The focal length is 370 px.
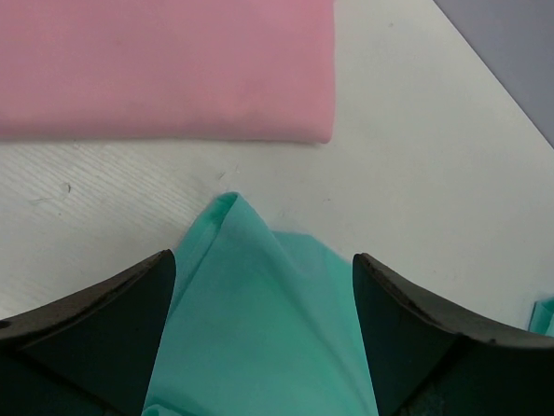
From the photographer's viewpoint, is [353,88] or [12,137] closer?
[12,137]

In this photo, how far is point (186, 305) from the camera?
231mm

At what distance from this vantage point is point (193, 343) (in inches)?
9.06

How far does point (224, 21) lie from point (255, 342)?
0.205 m

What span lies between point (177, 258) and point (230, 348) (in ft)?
0.228

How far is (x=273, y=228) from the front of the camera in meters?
0.259

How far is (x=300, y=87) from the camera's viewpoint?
0.784 feet

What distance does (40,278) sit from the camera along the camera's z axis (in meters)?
0.200

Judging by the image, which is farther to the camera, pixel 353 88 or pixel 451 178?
pixel 451 178

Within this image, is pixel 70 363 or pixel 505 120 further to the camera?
pixel 505 120

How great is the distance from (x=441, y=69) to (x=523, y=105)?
11.2 centimetres

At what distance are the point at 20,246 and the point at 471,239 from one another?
0.352 metres

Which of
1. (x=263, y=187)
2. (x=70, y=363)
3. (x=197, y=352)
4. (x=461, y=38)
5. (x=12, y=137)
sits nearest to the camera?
(x=70, y=363)

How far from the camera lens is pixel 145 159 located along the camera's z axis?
225mm

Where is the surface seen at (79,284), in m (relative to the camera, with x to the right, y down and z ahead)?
(-0.113, 0.043, 0.207)

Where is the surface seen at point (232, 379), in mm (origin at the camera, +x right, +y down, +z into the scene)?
(-29, 113, 238)

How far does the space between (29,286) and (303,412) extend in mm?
197

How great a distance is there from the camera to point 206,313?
235mm

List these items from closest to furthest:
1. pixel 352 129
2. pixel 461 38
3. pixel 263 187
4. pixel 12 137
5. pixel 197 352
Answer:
pixel 12 137 → pixel 197 352 → pixel 263 187 → pixel 352 129 → pixel 461 38

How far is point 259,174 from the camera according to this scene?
0.838 feet

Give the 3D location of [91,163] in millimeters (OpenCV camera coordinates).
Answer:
(-108, -26, 212)

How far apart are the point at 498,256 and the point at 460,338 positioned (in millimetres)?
346

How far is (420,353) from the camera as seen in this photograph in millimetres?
78
